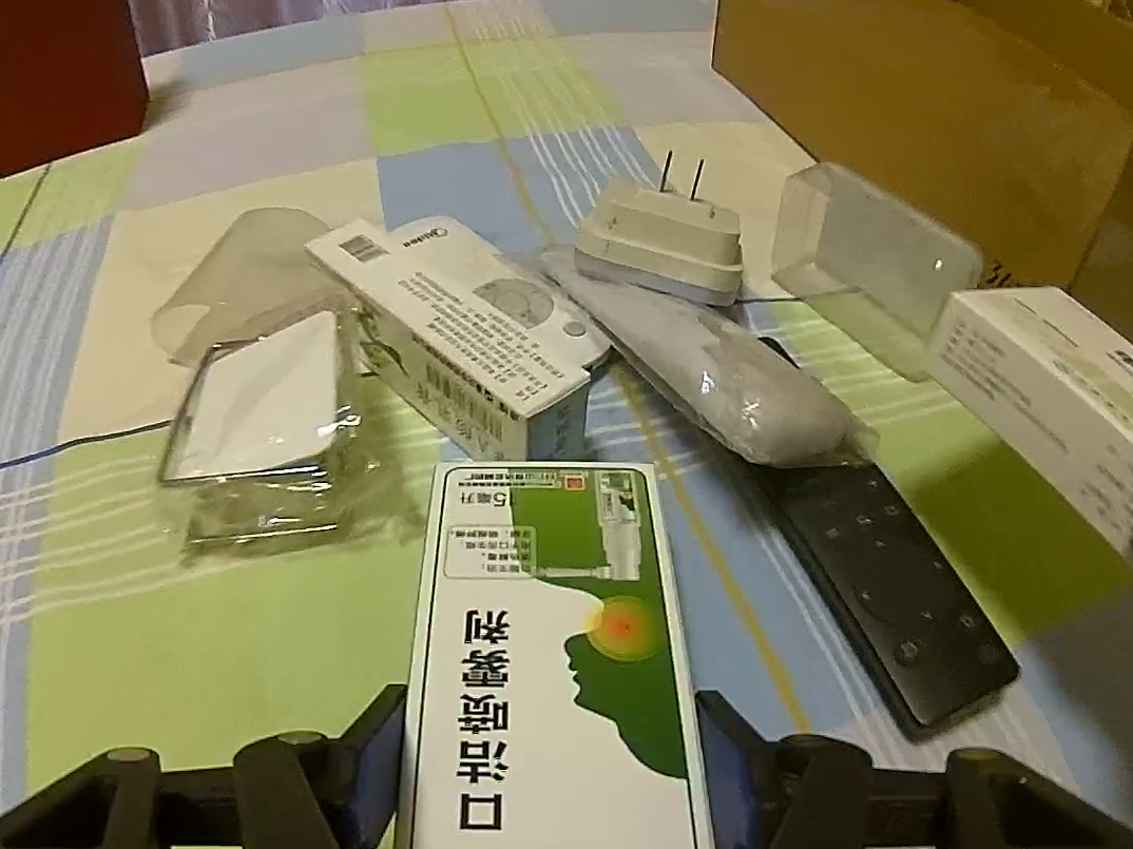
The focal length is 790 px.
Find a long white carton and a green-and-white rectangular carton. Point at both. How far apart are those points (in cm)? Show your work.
Long white carton: pixel (1087, 409), depth: about 15.3 cm
Green-and-white rectangular carton: pixel (553, 790), depth: about 12.7 cm
Difference across the image: about 14.4 cm
Depth difference = 15.3 - 12.7 = 2.6 cm
Distance = sqrt(difference across the image^2 + depth difference^2) = sqrt(14.4^2 + 2.6^2) = 14.6 cm
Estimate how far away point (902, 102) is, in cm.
31.1
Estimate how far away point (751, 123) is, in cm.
42.4
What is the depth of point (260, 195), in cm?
35.9
